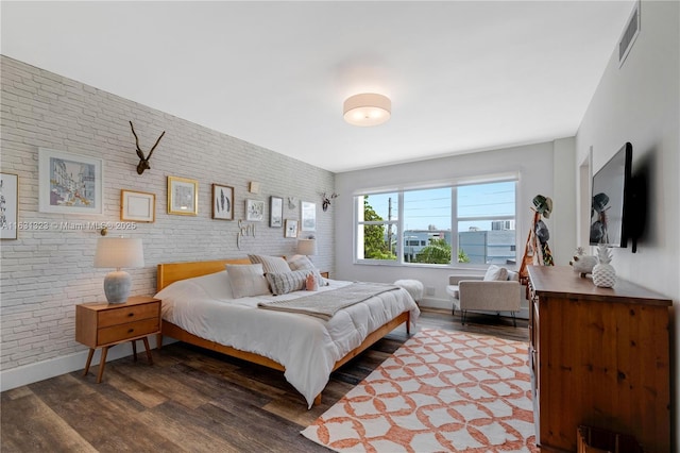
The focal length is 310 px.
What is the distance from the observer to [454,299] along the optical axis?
458 centimetres

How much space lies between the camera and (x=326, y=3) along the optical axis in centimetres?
189

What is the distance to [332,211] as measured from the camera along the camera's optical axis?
6555 millimetres

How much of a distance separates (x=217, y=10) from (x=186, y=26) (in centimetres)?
31

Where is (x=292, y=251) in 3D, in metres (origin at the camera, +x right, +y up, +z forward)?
(-0.84, -0.44, 5.41)

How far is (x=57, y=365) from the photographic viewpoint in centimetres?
273

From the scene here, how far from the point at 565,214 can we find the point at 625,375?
363cm

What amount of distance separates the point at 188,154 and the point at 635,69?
4196mm

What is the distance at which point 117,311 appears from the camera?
8.89ft

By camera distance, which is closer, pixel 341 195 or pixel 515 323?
pixel 515 323

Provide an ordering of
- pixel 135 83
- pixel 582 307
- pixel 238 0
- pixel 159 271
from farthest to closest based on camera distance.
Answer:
pixel 159 271
pixel 135 83
pixel 238 0
pixel 582 307

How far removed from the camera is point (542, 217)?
177 inches

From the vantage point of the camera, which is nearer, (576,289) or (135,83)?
(576,289)

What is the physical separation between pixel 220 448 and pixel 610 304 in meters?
2.18

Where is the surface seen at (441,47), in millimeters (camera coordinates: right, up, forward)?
(762, 1344, 2301)

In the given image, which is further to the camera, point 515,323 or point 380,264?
point 380,264

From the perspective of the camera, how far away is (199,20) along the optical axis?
6.74 feet

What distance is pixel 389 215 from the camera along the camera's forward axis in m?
6.17

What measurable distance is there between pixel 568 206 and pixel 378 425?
13.2ft

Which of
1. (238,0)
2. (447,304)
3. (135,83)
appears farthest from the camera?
(447,304)

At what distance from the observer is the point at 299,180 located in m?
5.62

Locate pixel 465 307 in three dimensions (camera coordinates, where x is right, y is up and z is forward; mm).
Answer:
(1767, -1141, 4301)

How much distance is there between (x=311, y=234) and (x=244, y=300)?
8.89ft
